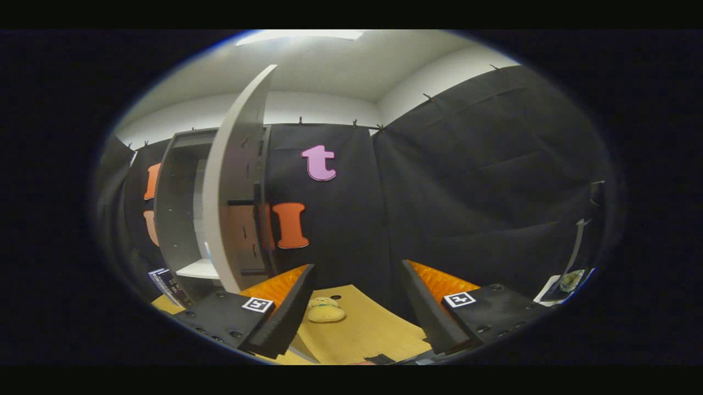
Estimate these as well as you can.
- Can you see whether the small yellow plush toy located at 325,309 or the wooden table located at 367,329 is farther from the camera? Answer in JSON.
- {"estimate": "small yellow plush toy"}
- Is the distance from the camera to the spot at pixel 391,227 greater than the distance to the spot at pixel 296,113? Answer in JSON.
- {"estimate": false}
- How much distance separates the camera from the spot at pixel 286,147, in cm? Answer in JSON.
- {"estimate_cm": 102.8}
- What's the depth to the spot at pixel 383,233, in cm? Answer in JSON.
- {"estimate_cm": 115.1}
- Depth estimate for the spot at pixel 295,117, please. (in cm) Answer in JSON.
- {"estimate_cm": 236.2}
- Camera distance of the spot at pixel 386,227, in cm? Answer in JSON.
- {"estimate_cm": 116.7}
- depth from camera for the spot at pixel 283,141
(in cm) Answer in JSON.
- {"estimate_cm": 103.5}
